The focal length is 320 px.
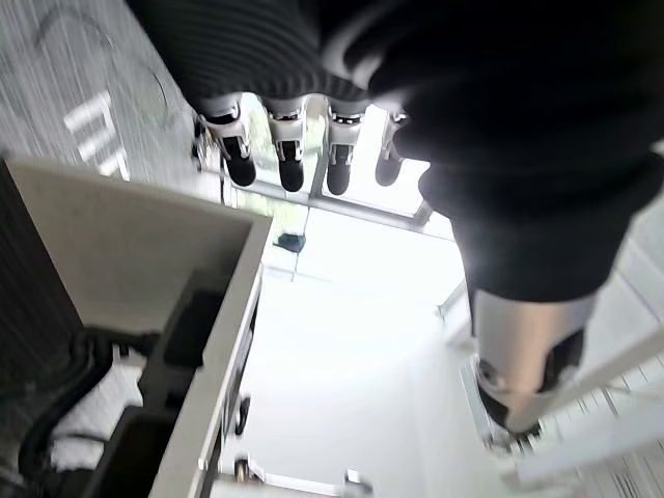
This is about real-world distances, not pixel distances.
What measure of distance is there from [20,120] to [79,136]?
24.4 cm

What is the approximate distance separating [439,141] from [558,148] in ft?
0.059

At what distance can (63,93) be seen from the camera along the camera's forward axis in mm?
975

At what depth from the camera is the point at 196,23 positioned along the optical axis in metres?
0.085

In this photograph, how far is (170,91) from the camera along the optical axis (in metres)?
1.639

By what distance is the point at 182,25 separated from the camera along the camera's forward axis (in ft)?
0.285

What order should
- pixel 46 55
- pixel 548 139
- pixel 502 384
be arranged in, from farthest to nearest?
pixel 46 55 → pixel 502 384 → pixel 548 139

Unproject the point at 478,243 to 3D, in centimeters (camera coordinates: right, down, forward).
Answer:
(2.9, -0.5, 6.9)

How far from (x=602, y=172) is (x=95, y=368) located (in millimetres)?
996

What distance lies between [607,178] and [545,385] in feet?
0.180

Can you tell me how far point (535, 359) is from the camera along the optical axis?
0.243ft

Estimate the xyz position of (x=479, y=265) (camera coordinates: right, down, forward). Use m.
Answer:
(0.032, 0.000, 0.073)

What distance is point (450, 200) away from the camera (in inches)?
2.58

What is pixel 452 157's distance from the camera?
2.27 inches

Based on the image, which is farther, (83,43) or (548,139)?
(83,43)

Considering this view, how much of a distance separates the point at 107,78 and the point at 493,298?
60.43 inches

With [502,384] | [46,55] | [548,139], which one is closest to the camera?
[548,139]

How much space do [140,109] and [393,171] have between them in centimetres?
165.5

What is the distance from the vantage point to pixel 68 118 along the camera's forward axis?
1024 millimetres

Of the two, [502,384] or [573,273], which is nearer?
[573,273]

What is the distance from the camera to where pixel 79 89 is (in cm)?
103.3

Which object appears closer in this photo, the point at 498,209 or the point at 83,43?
the point at 498,209

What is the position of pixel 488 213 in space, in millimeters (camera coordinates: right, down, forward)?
(28, -10, 61)
